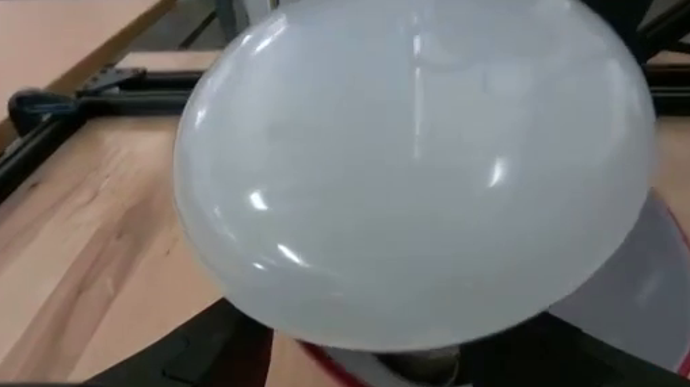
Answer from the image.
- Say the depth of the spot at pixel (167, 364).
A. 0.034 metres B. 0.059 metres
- B
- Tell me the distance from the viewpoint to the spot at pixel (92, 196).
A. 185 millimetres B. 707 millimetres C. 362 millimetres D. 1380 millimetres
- C
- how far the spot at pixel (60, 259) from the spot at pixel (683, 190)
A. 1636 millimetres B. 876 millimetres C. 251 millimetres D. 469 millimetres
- D
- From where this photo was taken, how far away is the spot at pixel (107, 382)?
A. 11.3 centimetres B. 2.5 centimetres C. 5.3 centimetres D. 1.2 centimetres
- C
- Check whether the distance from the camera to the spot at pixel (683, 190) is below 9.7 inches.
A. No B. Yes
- A
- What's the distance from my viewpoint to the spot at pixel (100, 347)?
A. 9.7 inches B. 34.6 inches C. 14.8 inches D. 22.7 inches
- A
